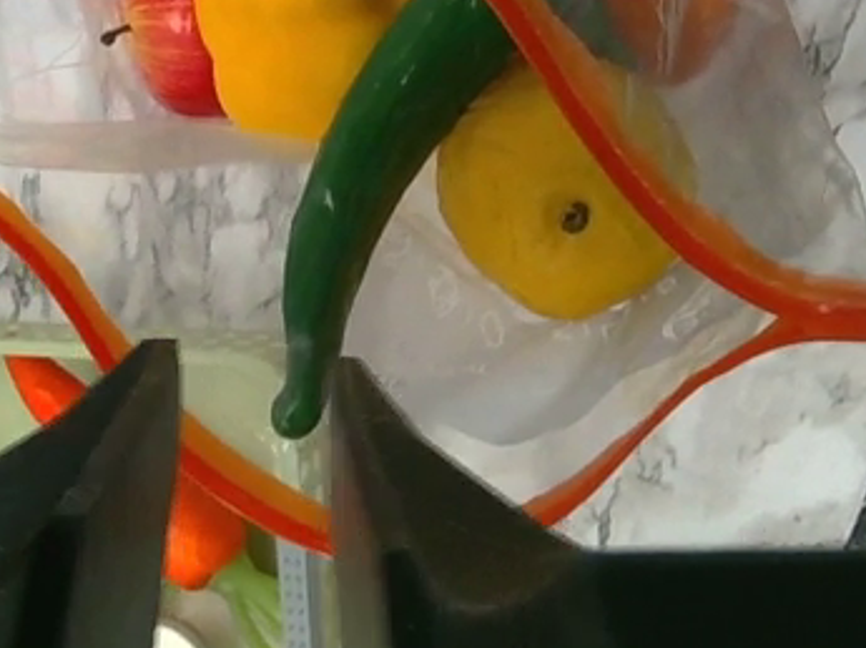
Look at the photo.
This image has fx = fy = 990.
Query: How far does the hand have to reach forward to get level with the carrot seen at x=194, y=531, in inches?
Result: 3.8 in
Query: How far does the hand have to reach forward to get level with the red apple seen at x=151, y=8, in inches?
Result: 7.2 in
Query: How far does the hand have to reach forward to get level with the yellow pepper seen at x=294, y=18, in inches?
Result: 5.0 in
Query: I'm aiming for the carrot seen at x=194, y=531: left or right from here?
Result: left
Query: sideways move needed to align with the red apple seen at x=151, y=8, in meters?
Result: left by 0.038 m
